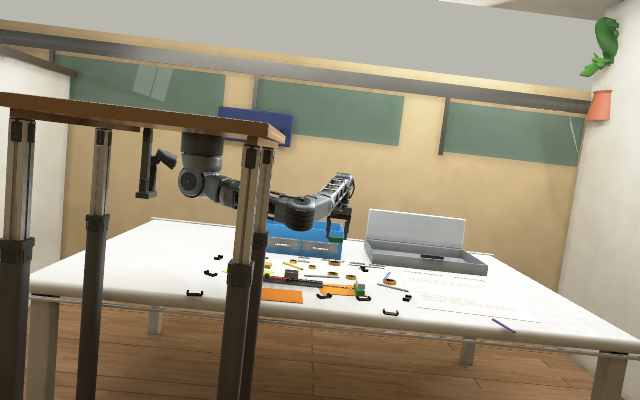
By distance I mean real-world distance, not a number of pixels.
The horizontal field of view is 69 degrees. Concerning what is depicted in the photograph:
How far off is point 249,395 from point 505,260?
2.672 meters

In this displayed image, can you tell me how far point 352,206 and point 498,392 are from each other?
156.6 cm

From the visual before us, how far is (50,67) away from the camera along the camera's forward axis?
3.019 metres

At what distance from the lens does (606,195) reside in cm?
316.9

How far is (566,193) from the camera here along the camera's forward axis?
3546 millimetres

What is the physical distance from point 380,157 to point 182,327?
1851mm

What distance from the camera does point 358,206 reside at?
11.524 ft

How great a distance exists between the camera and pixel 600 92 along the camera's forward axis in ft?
10.786

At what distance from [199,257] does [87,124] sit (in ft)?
3.075

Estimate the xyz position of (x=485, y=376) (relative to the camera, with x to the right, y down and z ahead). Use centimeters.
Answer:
(103.4, 110.3, 288.5)

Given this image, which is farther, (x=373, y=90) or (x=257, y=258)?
(x=373, y=90)

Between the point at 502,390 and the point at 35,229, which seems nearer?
the point at 502,390

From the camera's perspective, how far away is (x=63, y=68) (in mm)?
3175

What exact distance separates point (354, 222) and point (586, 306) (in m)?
1.735

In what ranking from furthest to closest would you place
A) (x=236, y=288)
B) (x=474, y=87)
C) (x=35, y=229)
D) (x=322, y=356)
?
(x=474, y=87), (x=35, y=229), (x=322, y=356), (x=236, y=288)

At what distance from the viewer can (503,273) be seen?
2.500m

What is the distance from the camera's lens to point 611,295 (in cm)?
300.9

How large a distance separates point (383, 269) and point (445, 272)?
34.3cm

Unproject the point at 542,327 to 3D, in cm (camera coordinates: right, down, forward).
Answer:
(80.2, 46.0, 166.4)

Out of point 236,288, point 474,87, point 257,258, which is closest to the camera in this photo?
point 236,288

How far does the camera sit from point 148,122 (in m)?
0.980

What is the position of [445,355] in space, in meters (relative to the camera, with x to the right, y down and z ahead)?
(0.853, 1.056, 3.138)

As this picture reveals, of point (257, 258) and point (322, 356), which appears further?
point (322, 356)
